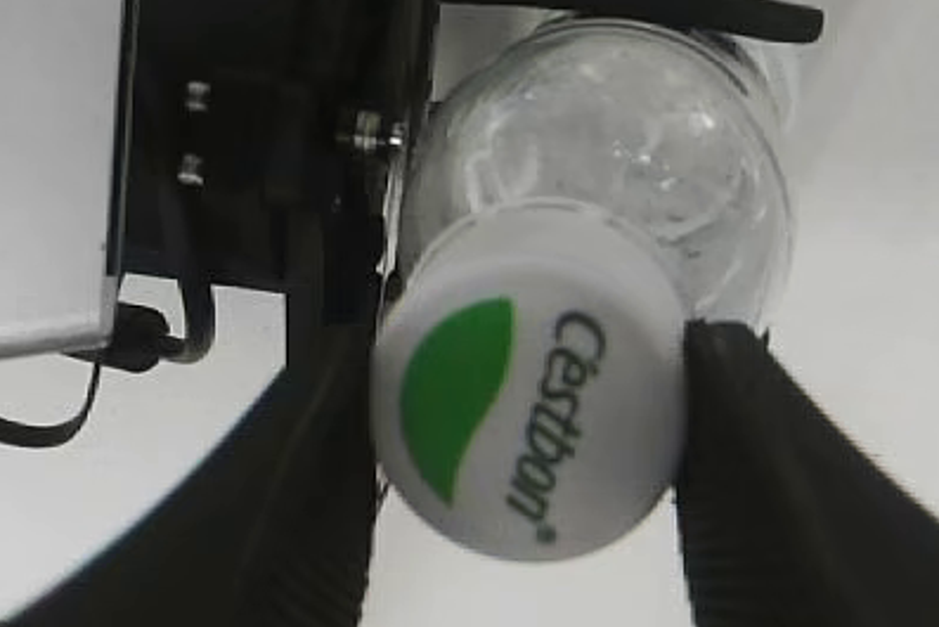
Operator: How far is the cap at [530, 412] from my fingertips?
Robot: 11 millimetres.
